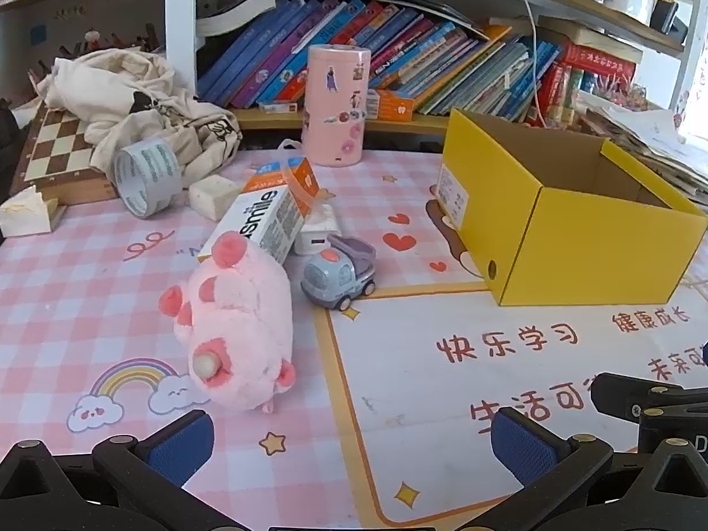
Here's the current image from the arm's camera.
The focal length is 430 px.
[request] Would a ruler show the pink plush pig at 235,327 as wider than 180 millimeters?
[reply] no
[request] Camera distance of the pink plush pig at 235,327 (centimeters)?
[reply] The depth is 23.1 centimeters.
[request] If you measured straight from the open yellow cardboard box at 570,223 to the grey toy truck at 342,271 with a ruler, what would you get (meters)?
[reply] My estimate is 0.187 meters.
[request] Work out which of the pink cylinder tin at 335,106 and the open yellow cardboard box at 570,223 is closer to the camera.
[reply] The open yellow cardboard box is closest.
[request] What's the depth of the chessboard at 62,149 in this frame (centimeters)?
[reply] It's roughly 41.8 centimeters from the lens.
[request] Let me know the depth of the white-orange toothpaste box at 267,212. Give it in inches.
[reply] About 13.1 inches from the camera.
